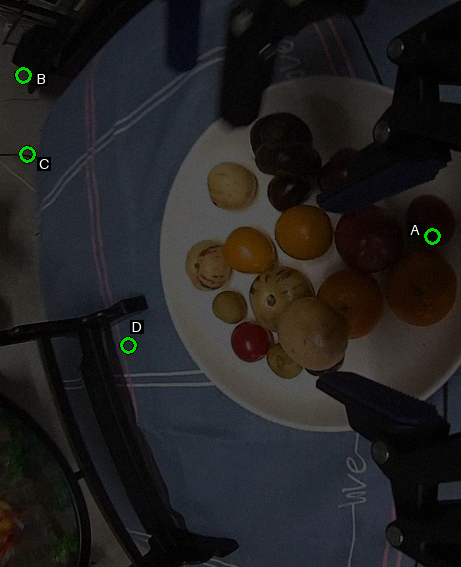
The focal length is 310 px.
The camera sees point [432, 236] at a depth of 5.8 in.
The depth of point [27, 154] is 34.2 in.
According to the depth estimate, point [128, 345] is 14.3 in from the camera.
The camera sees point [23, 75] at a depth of 32.9 in.
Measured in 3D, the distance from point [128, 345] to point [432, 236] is 13.5 in.
